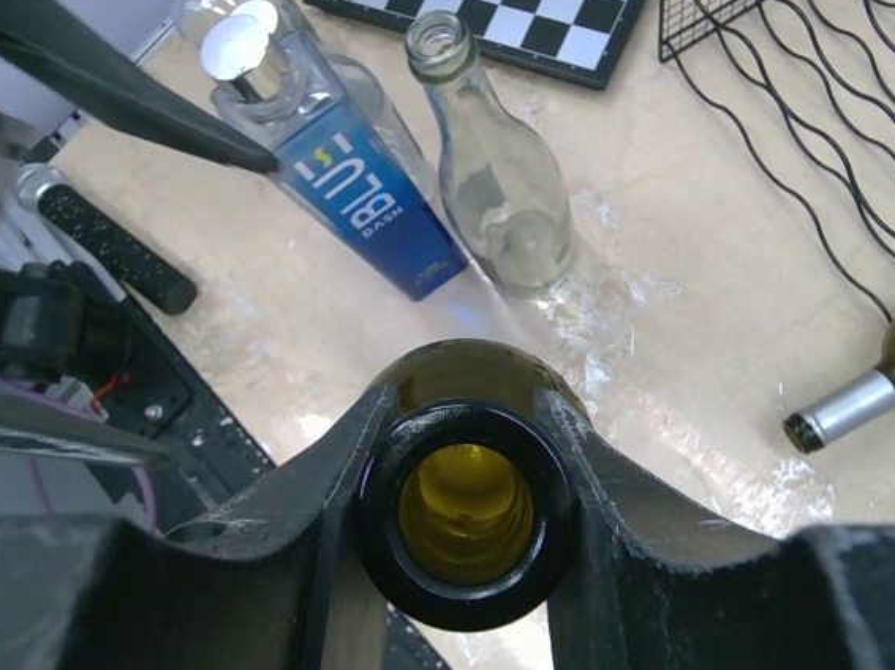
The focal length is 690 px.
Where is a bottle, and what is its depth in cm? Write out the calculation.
Pixel: (503, 191)
Endpoints: (439, 175), (530, 130)
Apparent span = sqrt((530 - 439)^2 + (175 - 130)^2) = 102 px
Actual span: about 5.9 cm
Distance from the camera = focal length * actual span / apparent span = 690 * 5.9 / 102 = 39.9 cm
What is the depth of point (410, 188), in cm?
43.5
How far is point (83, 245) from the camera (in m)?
0.65
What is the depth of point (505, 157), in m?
0.39
